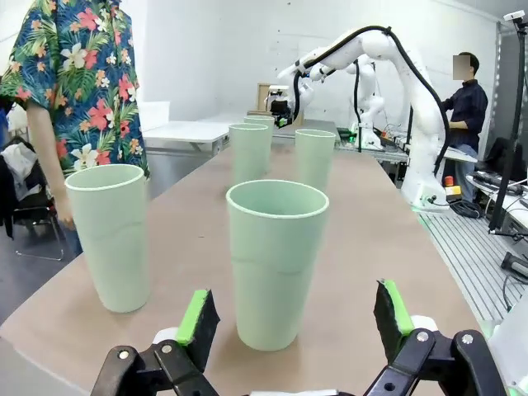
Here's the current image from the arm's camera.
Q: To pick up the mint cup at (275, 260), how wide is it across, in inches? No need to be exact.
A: 3 inches.
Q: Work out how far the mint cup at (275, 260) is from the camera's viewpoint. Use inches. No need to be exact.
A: 9 inches.
